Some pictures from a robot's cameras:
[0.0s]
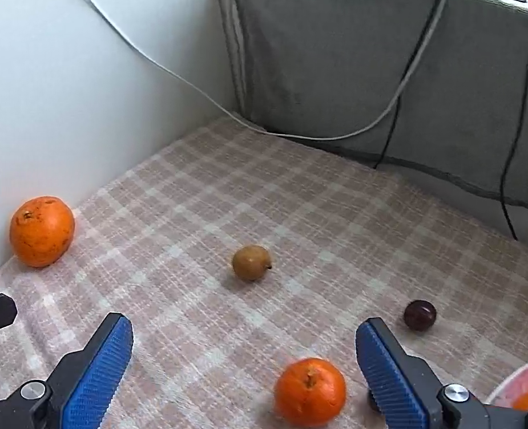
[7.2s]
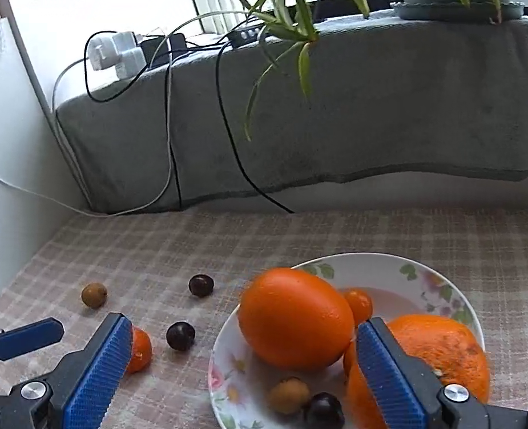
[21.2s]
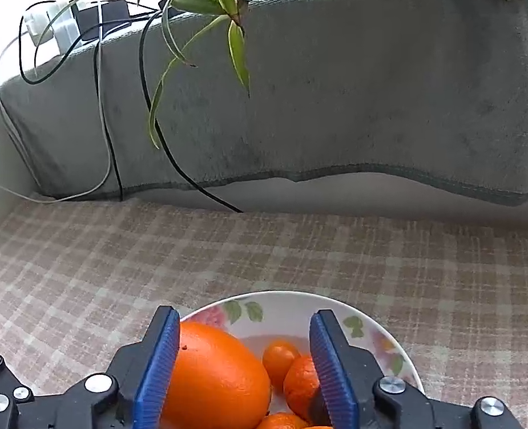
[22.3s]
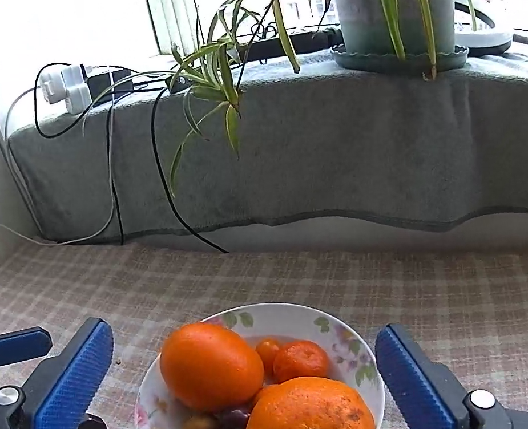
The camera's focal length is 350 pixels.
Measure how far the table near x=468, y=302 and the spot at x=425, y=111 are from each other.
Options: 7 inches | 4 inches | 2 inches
7 inches
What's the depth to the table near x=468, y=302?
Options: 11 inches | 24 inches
11 inches
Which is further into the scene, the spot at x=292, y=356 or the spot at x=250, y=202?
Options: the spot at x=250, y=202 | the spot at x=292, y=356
the spot at x=250, y=202
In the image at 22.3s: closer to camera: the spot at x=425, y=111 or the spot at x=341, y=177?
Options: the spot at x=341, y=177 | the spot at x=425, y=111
the spot at x=425, y=111
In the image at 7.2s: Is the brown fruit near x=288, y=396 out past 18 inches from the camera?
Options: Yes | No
No
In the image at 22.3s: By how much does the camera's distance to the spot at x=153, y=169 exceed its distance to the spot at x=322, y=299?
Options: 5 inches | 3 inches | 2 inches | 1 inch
3 inches
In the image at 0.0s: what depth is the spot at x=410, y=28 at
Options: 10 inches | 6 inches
10 inches
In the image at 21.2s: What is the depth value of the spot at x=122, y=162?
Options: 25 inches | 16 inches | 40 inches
16 inches
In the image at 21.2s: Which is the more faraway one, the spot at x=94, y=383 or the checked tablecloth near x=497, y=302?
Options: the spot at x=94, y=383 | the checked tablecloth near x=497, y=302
the checked tablecloth near x=497, y=302
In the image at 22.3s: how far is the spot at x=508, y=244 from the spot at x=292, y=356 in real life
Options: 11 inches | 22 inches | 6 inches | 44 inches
11 inches
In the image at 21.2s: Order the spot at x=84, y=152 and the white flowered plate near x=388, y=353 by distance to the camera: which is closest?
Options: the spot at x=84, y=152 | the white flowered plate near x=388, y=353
the white flowered plate near x=388, y=353
